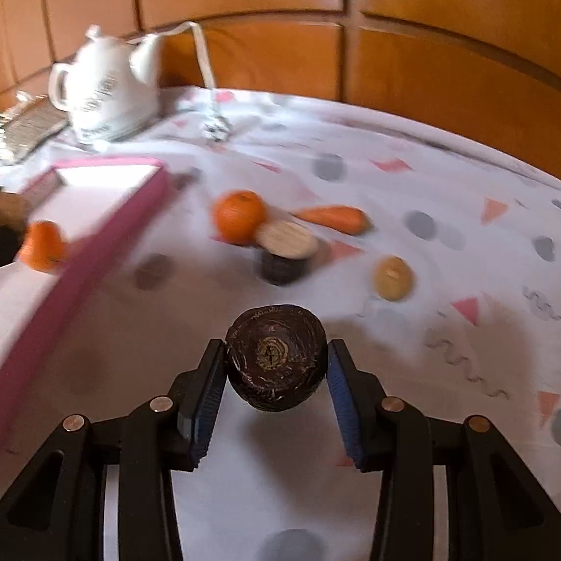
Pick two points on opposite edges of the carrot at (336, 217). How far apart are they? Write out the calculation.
True size ≈ 5.6 cm
Endpoints: (301, 209), (370, 225)
Size in the image = √((370 − 301)² + (225 − 209)²) = 71 px
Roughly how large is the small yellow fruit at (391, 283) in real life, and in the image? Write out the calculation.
True size ≈ 2.8 cm
Endpoints: (383, 299), (403, 260)
Size in the image = √((403 − 383)² + (299 − 260)²) = 44 px
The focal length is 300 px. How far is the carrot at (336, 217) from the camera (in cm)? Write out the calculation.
Distance = focal length × true size / size in the image = 300 × 5.6 / 71 = 23.7 cm
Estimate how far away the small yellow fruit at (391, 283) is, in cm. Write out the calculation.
Distance = focal length × true size / size in the image = 300 × 2.8 / 44 = 19.1 cm
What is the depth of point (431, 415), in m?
0.132
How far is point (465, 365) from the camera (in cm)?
15.0
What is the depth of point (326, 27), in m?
0.304
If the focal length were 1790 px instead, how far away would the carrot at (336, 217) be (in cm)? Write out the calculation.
Distance = focal length × true size / size in the image = 1790 × 5.6 / 71 = 141.2 cm
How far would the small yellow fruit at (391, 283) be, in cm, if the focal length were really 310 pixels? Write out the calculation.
Distance = focal length × true size / size in the image = 310 × 2.8 / 44 = 19.7 cm
